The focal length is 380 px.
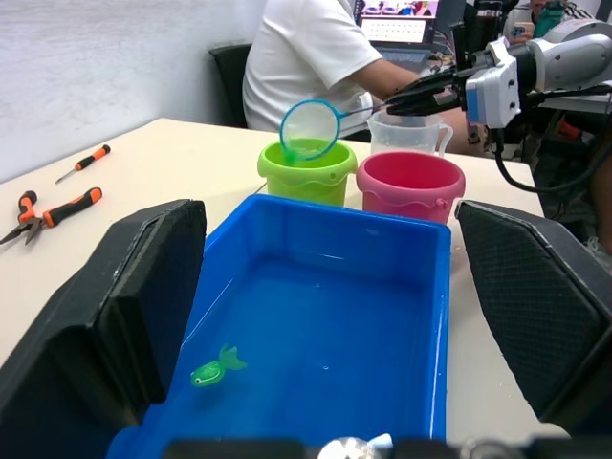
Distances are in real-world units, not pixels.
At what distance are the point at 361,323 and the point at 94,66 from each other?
2.399ft

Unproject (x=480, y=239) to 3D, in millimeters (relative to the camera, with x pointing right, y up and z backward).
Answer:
(41, -3, -88)

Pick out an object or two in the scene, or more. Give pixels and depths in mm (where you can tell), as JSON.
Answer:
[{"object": "white shirt", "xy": [316, 56], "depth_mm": 917}, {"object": "clear cup", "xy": [411, 132]}, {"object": "pink bucket", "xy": [411, 186]}]

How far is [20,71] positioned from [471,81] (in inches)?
27.09

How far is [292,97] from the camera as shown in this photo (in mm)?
989

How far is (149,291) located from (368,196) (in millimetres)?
343

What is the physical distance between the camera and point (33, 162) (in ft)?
2.154

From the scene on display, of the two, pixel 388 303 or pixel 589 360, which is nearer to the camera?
pixel 589 360

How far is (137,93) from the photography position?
82.7cm

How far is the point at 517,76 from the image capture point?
0.337m

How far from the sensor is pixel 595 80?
33.7 centimetres

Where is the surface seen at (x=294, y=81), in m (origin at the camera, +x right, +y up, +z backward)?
(-0.030, 0.379, -0.972)

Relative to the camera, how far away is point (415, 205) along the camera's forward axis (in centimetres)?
35.8

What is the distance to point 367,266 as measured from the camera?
1.175ft

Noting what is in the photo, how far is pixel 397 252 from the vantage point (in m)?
0.340

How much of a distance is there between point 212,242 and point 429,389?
0.613 ft

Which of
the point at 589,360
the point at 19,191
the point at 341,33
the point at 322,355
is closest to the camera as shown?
the point at 589,360

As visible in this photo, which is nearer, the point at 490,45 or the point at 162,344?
the point at 162,344
